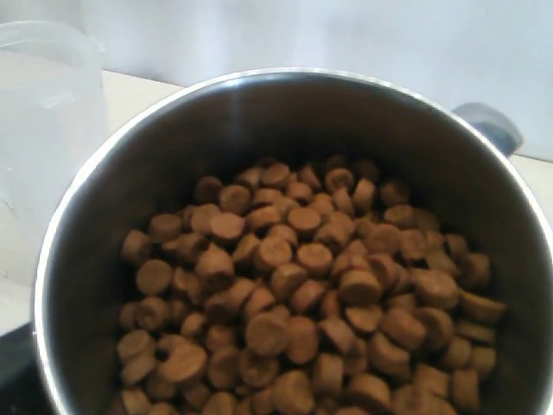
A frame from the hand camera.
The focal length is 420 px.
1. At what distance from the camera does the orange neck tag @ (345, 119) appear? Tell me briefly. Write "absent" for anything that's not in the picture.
absent
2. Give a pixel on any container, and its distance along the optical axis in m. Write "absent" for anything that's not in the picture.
(43, 130), 0.228 metres
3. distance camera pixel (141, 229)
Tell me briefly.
It's roughly 0.101 metres from the lens.
